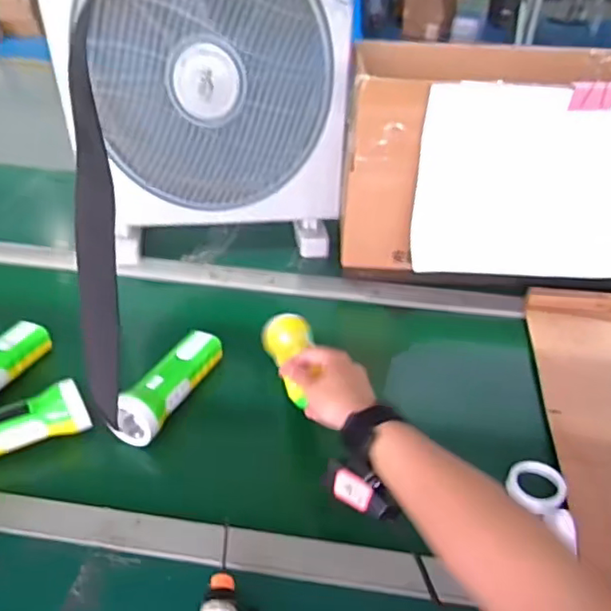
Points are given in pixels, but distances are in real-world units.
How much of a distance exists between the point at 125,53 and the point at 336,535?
0.653 m

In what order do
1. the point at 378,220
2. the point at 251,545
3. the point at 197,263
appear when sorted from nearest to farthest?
the point at 251,545, the point at 378,220, the point at 197,263

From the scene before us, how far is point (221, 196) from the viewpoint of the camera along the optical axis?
899 millimetres

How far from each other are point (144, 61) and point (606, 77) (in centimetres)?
55.4

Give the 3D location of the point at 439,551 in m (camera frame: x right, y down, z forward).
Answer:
(0.092, 0.169, 0.363)

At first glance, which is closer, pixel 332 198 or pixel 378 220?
pixel 378 220

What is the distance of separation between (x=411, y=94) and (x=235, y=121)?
0.250 m

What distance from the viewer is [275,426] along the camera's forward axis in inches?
27.20

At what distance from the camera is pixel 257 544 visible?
1.531ft

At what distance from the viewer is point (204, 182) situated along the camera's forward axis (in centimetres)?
88.5

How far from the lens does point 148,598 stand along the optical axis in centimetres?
43.0

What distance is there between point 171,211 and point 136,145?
97mm

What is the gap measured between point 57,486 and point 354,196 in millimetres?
513

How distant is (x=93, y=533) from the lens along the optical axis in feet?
1.602

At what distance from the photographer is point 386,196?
78.3 cm

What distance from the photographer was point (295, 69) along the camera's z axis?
0.843m

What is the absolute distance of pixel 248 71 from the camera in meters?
0.829

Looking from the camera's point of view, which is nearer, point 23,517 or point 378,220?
point 23,517

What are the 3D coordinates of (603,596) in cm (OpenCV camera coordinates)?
(15.2, 14.7, 26.4)

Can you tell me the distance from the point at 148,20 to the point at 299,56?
0.623 feet

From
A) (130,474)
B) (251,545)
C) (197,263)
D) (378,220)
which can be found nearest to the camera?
(251,545)

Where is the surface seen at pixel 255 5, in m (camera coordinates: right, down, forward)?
(-0.062, -0.346, 0.792)
